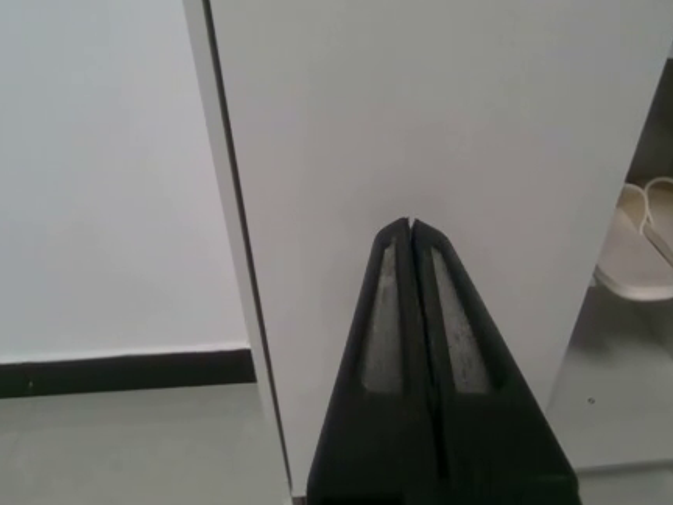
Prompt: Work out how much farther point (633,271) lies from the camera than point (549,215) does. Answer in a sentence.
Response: The depth gap between point (549,215) and the farther point (633,271) is 118 mm.

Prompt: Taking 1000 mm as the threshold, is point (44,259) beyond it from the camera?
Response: no

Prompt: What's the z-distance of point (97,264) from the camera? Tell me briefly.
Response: The camera is separated from point (97,264) by 692 mm.

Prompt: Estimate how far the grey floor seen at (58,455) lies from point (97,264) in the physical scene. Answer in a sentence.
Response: The direct distance between point (97,264) and the grey floor seen at (58,455) works out to 296 mm.

